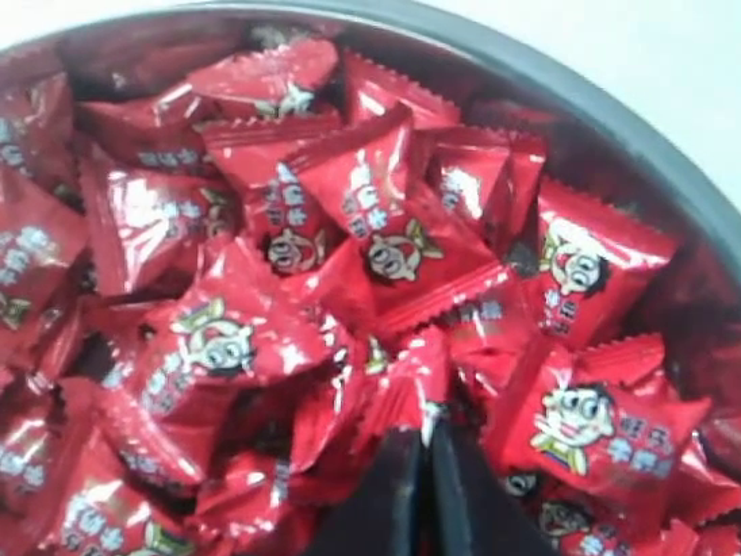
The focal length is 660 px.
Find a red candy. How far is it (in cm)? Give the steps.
Location: (275, 81)
Edges: (206, 102), (336, 66)
Span in pixels = sqrt((336 - 206)^2 + (102 - 66)^2) = 135 px
Real span: about 2.9 cm
Depth = focal length * real span / span in pixels = 660 * 2.9 / 135 = 14.2 cm
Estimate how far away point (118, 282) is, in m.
0.136
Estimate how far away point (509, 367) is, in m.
0.129
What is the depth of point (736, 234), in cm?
12.8
